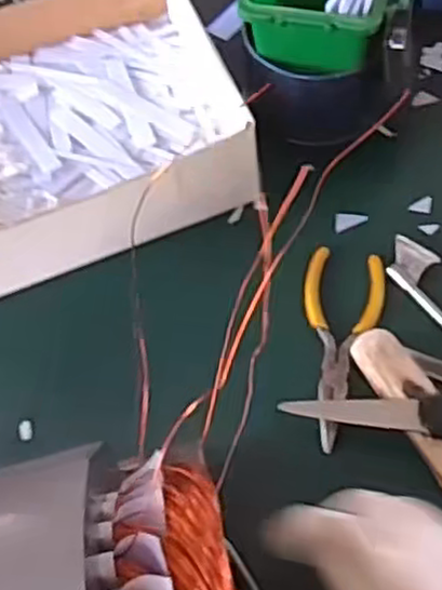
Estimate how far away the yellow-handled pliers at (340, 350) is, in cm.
45.3
